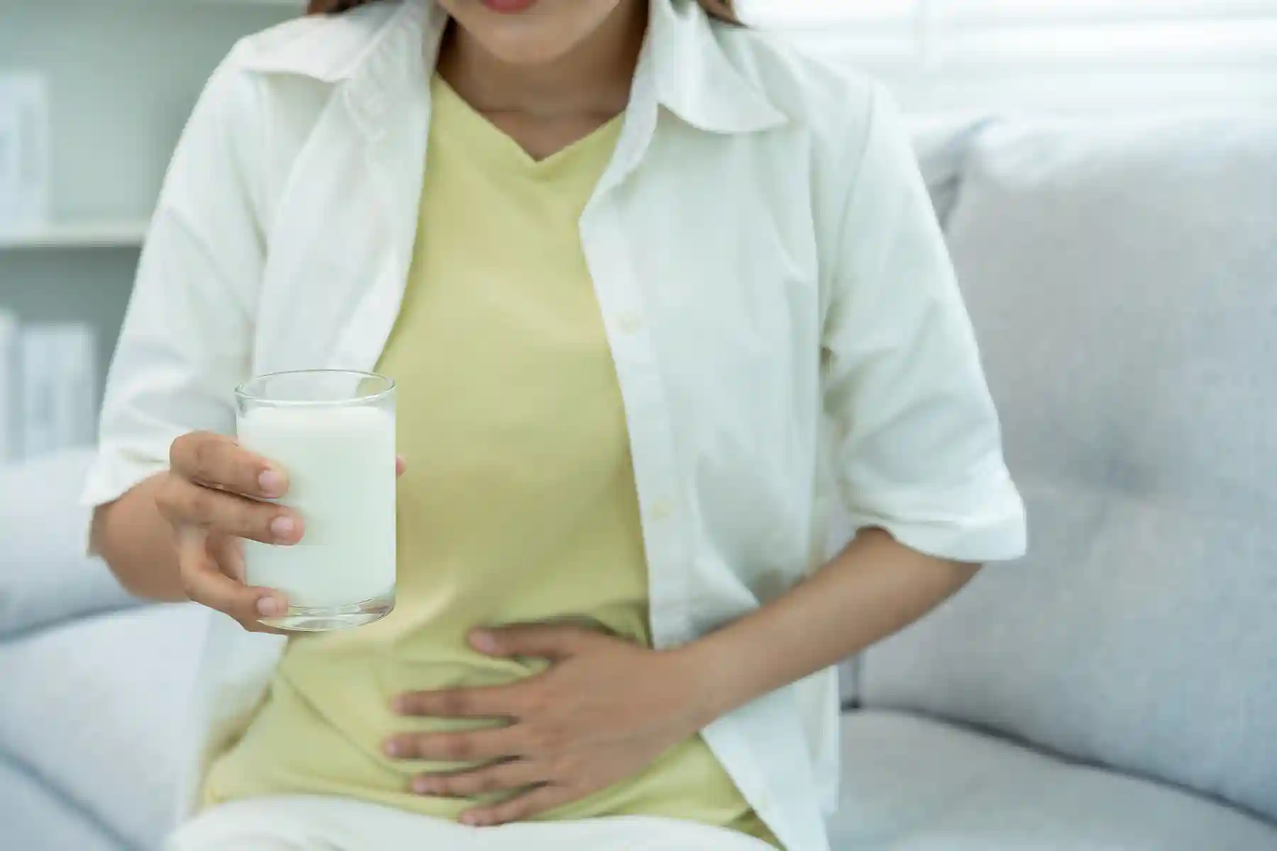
I want to know how far point [911, 582] is from the glass of milk at [327, 493]. [centimeters] -> about 37cm
I want to know how far point [669, 661] is from point [248, 730]. [centimeters] -> about 23cm
Say the depth of the glass of milk at [327, 493]. [centimeters] -> about 106cm
How far does the camera sit from point [248, 730] in centimeters? -> about 127cm
What's the range from the camera to point [669, 661] in centimeters? -> about 124cm
What depth would a depth sensor at the camera report for point [911, 582] in centimeters? -> about 129cm
How much distance separates the camera from point [1246, 700] in centimeters? -> about 141cm
